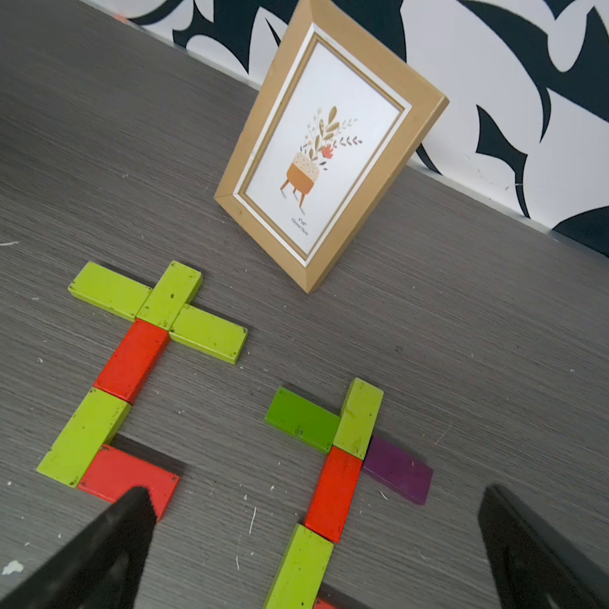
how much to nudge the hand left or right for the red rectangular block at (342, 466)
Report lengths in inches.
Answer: Right by 0.5 in.
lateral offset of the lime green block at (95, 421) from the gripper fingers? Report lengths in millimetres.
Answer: Left by 170 mm.
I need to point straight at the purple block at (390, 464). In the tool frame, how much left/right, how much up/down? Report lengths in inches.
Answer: Right by 2.1 in, down by 5.9 in.
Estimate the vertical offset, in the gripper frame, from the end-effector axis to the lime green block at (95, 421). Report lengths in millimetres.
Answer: Down by 95 mm.
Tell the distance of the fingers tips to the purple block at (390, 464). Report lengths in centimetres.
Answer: 21.1 cm.
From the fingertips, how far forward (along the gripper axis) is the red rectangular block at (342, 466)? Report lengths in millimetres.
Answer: 130 mm.
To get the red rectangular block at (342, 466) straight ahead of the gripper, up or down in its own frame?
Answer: Down.
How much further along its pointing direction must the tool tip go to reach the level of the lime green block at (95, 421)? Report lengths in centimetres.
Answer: 12.6 cm.
